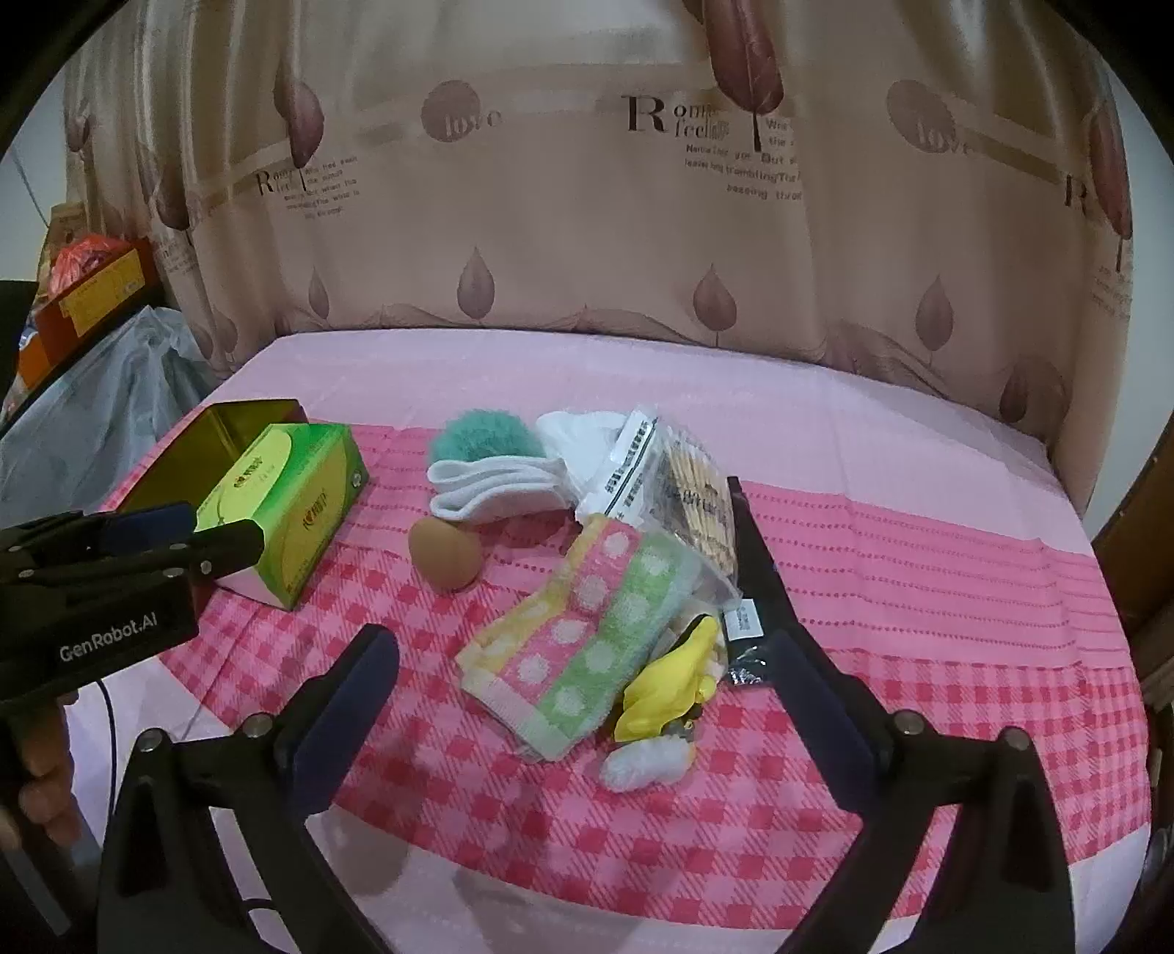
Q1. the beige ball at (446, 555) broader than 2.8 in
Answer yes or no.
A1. No.

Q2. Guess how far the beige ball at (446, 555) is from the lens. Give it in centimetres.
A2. Approximately 25.1 cm.

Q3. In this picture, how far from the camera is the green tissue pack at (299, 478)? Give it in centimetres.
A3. Approximately 25.9 cm.

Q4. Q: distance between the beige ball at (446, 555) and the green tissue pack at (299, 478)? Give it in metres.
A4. Approximately 0.120 m.

